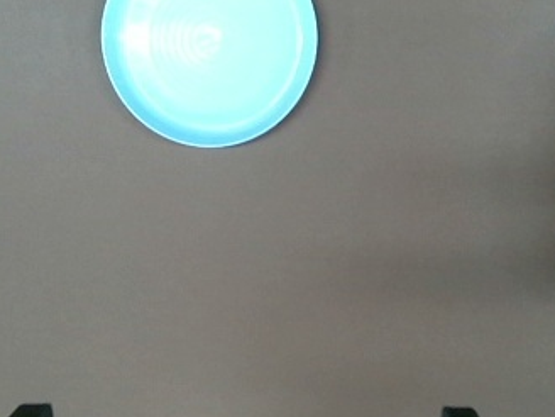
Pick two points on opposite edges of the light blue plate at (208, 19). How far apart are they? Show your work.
Actual size ≈ 18.4 cm
Edge pixels: (102, 36), (317, 36)
Apparent size = 317 − 102 = 215 px
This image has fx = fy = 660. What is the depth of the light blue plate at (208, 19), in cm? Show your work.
Distance = focal length × actual size / apparent size = 660 × 18.4 / 215 = 56.5 cm
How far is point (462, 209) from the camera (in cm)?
59.9
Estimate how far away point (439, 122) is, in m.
0.587
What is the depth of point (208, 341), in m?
0.623
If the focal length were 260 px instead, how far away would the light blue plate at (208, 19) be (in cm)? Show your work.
Distance = focal length × actual size / apparent size = 260 × 18.4 / 215 = 22.3 cm
